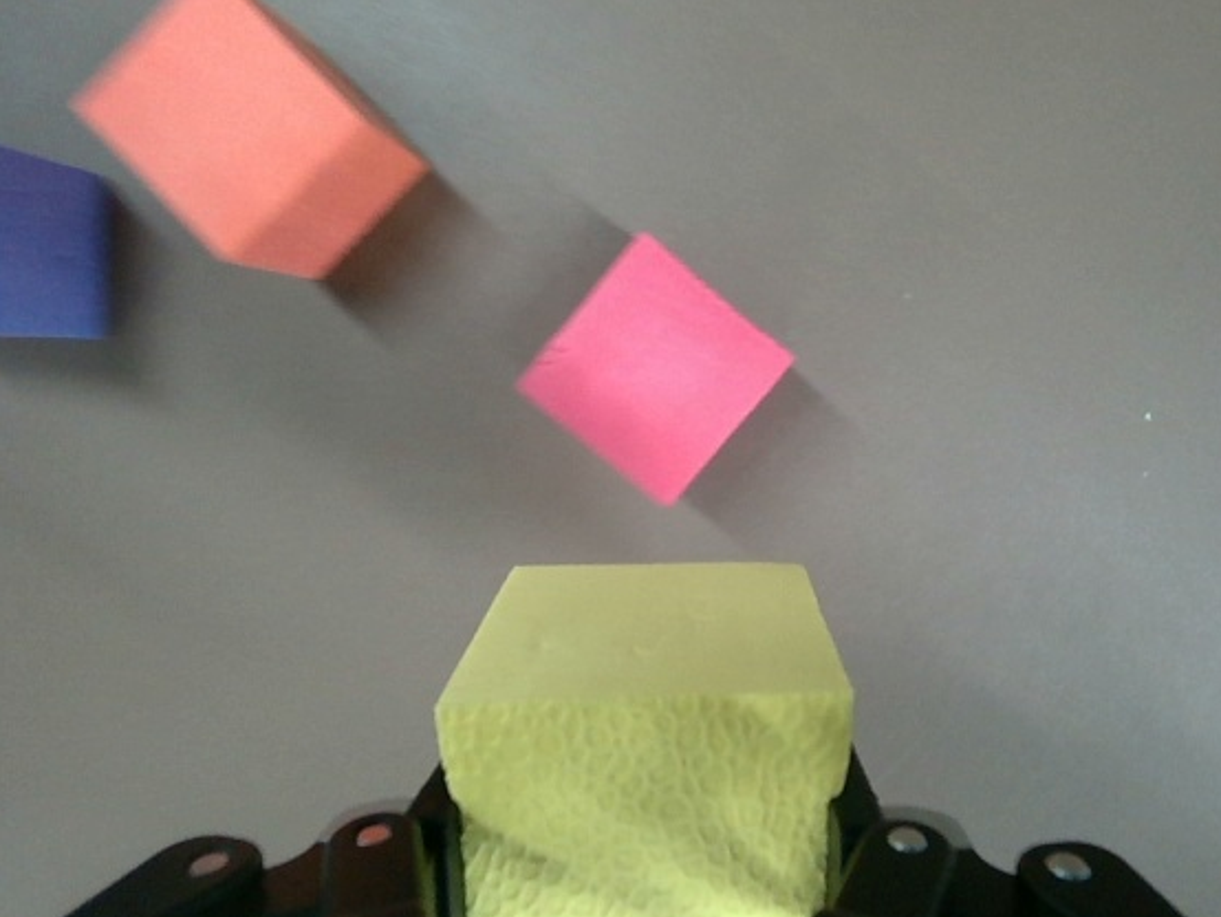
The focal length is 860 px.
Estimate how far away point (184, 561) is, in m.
0.333
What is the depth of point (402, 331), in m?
0.320
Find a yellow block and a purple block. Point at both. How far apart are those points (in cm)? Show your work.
Yellow block: pixel (642, 719), depth ≈ 12.0 cm
Purple block: pixel (53, 208), depth ≈ 29.1 cm
Offset in the image plane ≈ 24.9 cm
Depth offset = 29.1 − 12.0 = 17.1 cm
Total distance = √(offset in the image plane² + depth offset²) = √(24.9² + 17.1²) = 30.2 cm
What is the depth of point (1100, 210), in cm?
31.0
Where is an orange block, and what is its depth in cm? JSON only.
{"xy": [254, 142], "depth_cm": 25.3}
